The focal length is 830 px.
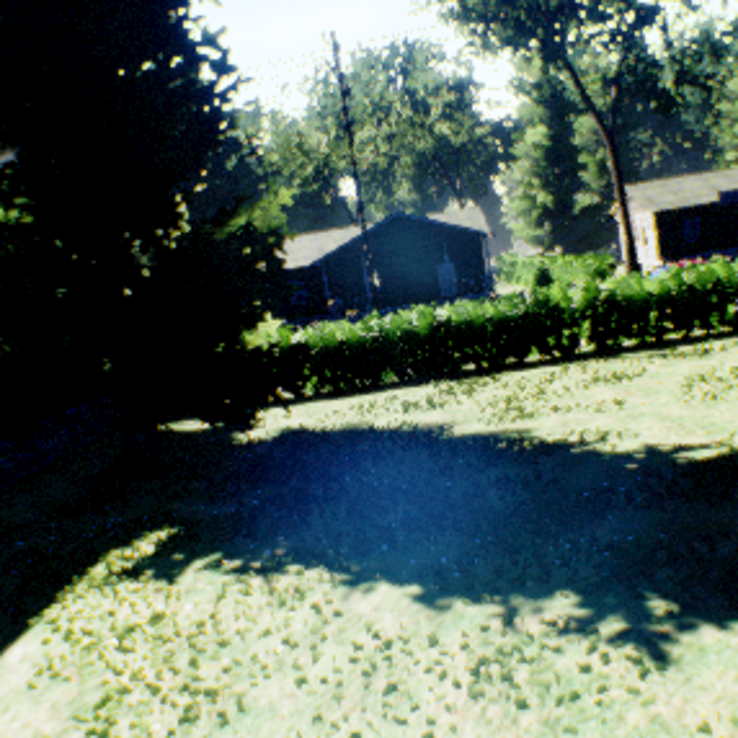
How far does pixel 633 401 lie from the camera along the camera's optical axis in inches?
687

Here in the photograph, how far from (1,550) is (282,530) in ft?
16.8

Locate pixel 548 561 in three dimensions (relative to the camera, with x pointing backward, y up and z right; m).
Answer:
(-9.58, -2.25, 2.11)

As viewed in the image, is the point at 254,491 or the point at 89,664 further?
the point at 254,491

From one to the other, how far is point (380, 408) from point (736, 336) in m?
11.0

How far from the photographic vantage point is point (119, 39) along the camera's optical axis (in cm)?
1623

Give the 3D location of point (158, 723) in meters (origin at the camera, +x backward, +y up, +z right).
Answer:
(-7.34, -3.10, -1.82)

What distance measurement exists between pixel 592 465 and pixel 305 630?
619 cm

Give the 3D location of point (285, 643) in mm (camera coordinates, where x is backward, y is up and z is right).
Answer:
(-8596, -2835, -844)

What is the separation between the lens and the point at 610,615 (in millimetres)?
7975

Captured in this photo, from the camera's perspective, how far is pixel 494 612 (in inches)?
334

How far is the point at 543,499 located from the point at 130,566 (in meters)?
6.01

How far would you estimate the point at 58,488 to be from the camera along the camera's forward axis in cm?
1838

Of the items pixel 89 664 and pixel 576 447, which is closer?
pixel 89 664

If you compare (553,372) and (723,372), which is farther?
(553,372)

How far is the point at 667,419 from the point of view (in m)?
15.4

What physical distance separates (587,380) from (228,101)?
1080 cm

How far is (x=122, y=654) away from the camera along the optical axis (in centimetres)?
909

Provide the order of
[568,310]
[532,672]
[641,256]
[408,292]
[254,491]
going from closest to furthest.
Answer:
[532,672], [254,491], [568,310], [408,292], [641,256]

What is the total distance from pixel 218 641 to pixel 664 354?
1726 centimetres

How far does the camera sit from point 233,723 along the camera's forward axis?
7236 mm

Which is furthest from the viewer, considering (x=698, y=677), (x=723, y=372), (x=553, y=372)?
(x=553, y=372)

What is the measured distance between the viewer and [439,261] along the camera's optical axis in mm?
54866
